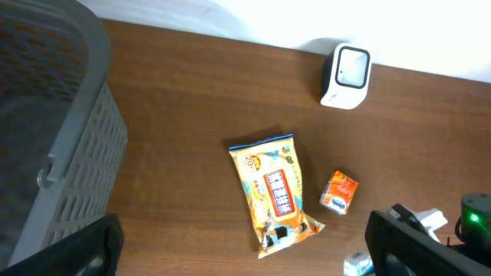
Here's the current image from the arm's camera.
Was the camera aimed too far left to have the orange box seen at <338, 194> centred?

yes

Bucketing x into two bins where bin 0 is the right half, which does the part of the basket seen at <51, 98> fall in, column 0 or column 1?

column 1

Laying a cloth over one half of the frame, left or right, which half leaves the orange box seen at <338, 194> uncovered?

left

